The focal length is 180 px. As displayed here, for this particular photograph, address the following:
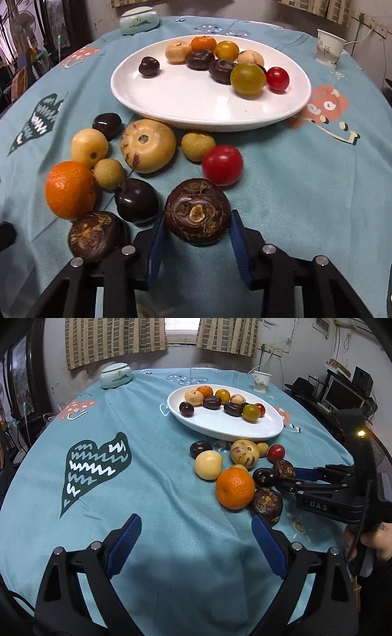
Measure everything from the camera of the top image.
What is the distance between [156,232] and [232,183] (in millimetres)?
65

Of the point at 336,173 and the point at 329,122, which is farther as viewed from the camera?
the point at 329,122

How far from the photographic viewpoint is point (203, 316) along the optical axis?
0.268 feet

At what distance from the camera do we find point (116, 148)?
167 mm

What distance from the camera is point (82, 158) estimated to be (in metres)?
0.139

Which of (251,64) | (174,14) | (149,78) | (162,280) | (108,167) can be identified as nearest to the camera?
(162,280)

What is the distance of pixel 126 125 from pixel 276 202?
16.6 centimetres

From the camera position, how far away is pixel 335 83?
0.766 feet

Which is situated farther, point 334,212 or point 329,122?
point 329,122

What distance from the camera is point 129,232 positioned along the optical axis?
118 mm

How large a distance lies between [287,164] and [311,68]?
265 mm

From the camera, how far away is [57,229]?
0.116m

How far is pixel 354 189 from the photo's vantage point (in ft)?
0.399

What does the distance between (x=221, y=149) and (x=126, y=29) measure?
1.905 feet

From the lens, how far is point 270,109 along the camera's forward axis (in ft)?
0.602

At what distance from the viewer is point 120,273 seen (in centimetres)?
5.8

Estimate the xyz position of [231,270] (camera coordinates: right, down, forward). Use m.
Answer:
(0.023, 0.072, 0.100)

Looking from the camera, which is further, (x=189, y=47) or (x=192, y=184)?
(x=189, y=47)

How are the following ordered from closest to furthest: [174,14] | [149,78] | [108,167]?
[108,167]
[149,78]
[174,14]

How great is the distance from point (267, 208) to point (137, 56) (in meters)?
0.274

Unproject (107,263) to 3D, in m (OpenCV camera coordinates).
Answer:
(-0.039, 0.045, 0.063)

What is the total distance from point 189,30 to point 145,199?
487mm

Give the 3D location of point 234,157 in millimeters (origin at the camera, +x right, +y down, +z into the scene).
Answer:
(26, -1, 124)
